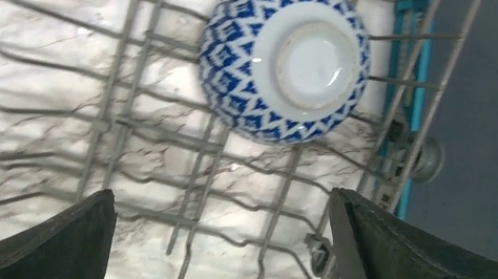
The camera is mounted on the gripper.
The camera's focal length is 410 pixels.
Query: The blue-white patterned bowl at (285, 52) is on the left or the right of the end effector? Reply in plain English.
Result: In the photo, the blue-white patterned bowl at (285, 52) is found to the right of the gripper.
Query: In the direction the fingers point, how far is the blue-white patterned bowl at (285, 52) ahead of the jaws, in centimeters? No need to be exact. Reply in plain English.
Result: Along the tool axis, the blue-white patterned bowl at (285, 52) sits beyond the tool tip by 10cm.
